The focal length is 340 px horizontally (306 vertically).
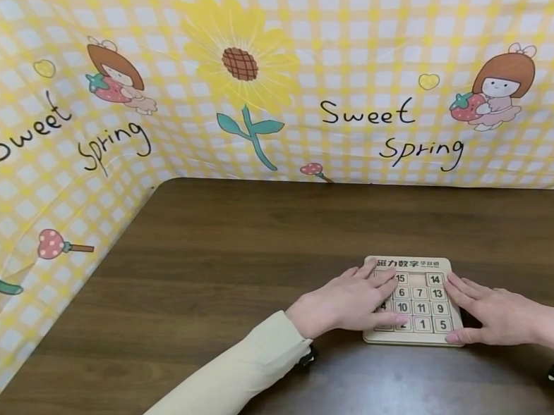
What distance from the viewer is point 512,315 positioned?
0.38 meters

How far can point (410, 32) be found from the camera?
457 mm

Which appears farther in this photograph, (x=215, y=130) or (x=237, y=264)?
(x=215, y=130)

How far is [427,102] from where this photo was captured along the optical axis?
0.53 meters

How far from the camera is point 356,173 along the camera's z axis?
70.2cm

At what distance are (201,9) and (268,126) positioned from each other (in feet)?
0.71

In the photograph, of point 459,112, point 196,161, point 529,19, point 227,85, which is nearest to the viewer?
point 529,19

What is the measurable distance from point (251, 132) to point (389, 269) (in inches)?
15.11

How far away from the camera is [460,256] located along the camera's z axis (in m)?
0.56

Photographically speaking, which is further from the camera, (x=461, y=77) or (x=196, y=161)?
(x=196, y=161)

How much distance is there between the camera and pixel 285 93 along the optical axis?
574mm

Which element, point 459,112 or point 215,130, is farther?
point 215,130

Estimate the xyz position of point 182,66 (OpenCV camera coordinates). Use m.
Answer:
(-0.148, -0.254, 0.607)

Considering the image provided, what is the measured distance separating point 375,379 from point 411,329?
92mm

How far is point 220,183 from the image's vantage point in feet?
2.77

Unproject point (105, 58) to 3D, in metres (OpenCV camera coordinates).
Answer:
(-0.267, -0.265, 0.625)

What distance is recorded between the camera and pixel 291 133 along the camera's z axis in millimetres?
648

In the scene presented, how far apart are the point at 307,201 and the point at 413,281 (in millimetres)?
302

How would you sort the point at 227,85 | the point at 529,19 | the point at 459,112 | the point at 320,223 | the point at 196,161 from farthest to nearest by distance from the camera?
the point at 196,161
the point at 320,223
the point at 227,85
the point at 459,112
the point at 529,19

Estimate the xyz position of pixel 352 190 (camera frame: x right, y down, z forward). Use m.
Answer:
(0.168, -0.043, 0.752)

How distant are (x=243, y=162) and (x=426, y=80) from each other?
0.41 metres

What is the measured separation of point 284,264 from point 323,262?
0.223 ft

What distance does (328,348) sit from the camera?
0.49m
